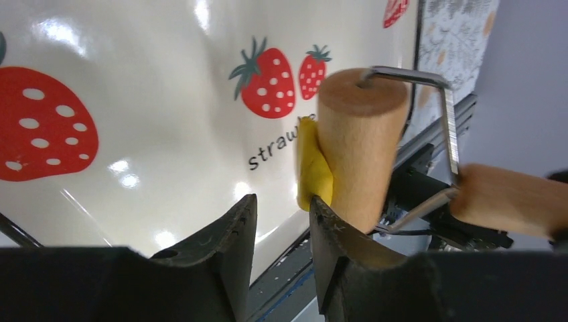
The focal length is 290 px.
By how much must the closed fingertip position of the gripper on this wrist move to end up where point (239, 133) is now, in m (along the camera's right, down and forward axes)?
(-0.030, -0.040, 0.053)

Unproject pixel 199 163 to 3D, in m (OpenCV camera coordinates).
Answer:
(-0.056, -0.001, 0.188)

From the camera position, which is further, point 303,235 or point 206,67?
point 303,235

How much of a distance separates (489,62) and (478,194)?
0.566 metres

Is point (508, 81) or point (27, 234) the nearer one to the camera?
point (27, 234)

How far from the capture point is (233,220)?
103 millimetres

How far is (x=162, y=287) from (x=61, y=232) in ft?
0.463

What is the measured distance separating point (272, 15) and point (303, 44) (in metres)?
0.035

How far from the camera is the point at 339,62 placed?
0.248 metres

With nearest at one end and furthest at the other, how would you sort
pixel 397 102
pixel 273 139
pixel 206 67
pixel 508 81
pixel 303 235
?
pixel 397 102
pixel 206 67
pixel 273 139
pixel 303 235
pixel 508 81

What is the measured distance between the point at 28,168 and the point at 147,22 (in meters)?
0.086

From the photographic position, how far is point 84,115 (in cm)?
13.4

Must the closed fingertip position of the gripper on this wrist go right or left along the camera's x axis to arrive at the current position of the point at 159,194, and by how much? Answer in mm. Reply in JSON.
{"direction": "left", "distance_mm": 75}

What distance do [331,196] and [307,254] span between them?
0.205 metres

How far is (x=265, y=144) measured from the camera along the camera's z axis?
0.733 ft

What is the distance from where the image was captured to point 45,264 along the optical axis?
0.109 ft

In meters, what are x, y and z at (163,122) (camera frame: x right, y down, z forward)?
(-0.069, -0.023, 0.161)

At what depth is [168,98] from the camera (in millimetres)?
159

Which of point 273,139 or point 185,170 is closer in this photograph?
point 185,170

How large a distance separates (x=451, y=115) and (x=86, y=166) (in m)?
0.171

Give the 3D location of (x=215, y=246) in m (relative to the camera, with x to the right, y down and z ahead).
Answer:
(-0.019, 0.023, 0.080)

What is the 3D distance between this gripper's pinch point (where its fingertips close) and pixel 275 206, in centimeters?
11.3

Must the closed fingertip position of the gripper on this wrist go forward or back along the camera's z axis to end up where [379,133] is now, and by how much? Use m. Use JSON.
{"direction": "back", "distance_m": 0.029}

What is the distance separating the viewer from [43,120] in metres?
0.124

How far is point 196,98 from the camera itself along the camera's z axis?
0.170m

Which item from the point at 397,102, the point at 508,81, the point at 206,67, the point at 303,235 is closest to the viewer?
the point at 397,102

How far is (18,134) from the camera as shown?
0.120 meters
